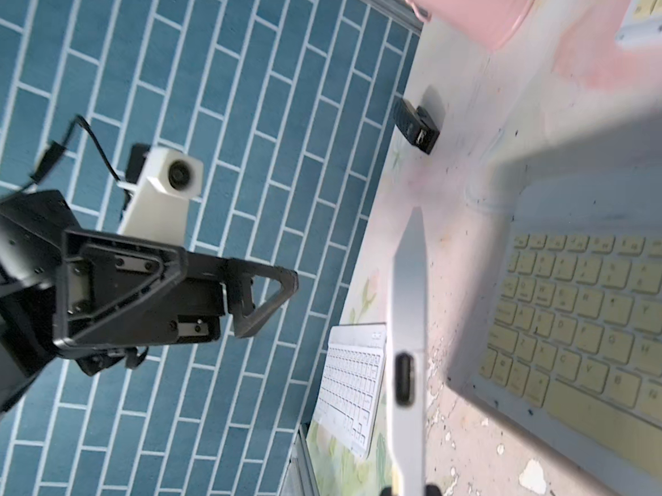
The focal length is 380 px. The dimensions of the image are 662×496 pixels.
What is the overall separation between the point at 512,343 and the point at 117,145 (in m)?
0.61

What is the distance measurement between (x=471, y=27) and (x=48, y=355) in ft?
1.47

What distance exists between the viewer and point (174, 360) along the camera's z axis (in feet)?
2.22

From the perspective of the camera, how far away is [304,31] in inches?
26.51

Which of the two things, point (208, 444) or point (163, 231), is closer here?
point (163, 231)

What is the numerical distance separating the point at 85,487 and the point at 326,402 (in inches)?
16.09

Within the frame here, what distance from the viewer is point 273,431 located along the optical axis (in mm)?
719

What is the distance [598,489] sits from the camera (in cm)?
16.1

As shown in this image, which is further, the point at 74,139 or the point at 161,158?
the point at 74,139

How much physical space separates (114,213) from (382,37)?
0.51 meters

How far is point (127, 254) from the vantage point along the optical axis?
9.82 inches

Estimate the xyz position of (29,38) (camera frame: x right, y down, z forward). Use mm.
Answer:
(-383, -252, 610)

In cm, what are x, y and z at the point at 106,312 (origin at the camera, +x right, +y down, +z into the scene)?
(-12.9, 3.8, 25.2)

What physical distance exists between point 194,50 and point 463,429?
62.4 cm

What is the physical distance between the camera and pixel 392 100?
2.329ft

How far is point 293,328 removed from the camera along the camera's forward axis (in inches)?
27.93

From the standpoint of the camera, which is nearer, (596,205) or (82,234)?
(596,205)

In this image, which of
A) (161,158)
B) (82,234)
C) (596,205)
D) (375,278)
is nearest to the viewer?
(596,205)

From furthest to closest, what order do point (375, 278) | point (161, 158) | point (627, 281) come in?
1. point (375, 278)
2. point (161, 158)
3. point (627, 281)

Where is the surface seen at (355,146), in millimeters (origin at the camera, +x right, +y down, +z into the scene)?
(51, -166, 703)

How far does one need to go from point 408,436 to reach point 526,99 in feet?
1.08

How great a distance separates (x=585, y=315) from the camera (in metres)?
0.19

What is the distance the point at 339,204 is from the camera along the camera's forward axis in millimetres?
706
